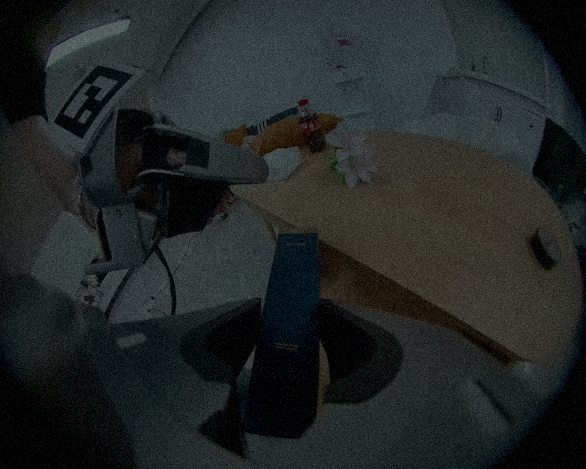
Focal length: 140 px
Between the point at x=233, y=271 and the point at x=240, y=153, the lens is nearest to the point at x=240, y=153.
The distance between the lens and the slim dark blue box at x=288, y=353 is 7.3 cm.
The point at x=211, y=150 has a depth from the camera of 8.3 cm.
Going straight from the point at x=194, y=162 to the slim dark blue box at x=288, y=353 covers 14.1 cm.
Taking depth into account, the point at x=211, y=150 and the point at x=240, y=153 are 2.4 cm apart.
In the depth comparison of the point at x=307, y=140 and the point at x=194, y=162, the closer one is the point at x=194, y=162.
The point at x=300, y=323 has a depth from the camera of 8.5 cm.
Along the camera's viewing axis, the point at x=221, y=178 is 9.5 cm out.
